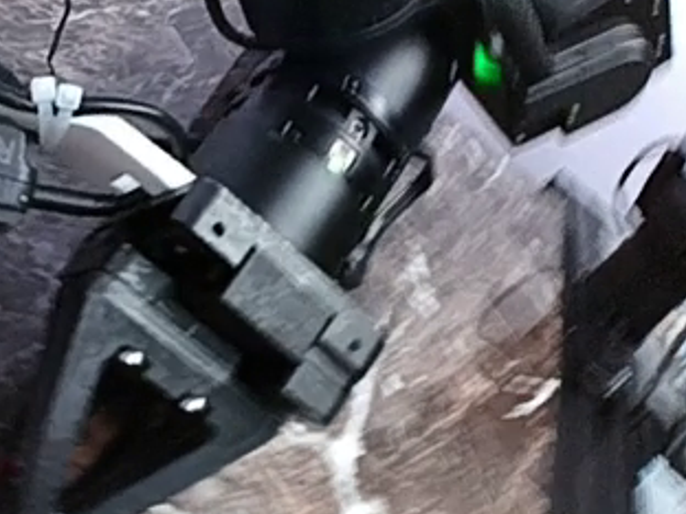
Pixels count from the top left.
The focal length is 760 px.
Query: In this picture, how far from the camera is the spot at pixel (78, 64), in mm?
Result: about 382 mm
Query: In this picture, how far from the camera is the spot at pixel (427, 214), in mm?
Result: about 489 mm
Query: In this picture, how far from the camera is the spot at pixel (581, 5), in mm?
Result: about 219 mm
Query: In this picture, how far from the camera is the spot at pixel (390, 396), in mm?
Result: about 343 mm
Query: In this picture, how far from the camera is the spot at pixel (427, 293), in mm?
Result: about 423 mm
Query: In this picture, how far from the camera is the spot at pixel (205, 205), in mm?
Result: about 167 mm
